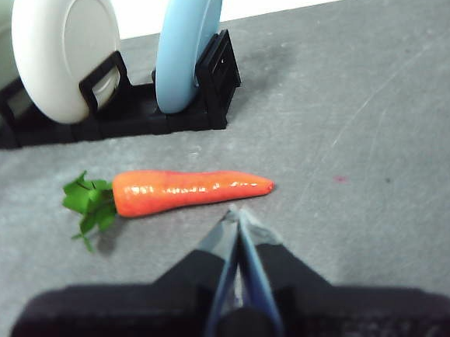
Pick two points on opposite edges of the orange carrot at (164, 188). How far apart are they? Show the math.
Real size ≈ 12.1 cm
Opposite edges: (113, 197), (251, 174)
Size in the image = sqrt((251 - 113)^2 + (197 - 174)^2) = 140 px
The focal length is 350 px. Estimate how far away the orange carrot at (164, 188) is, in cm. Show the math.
Distance from the camera = focal length * real size / size in the image = 350 * 12.1 / 140 = 30.2 cm
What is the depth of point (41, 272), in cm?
29.3
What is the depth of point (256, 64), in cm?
53.8
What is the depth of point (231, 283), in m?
0.111
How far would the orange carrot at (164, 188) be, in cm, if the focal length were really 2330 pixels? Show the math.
Distance from the camera = focal length * real size / size in the image = 2330 * 12.1 / 140 = 201.4 cm
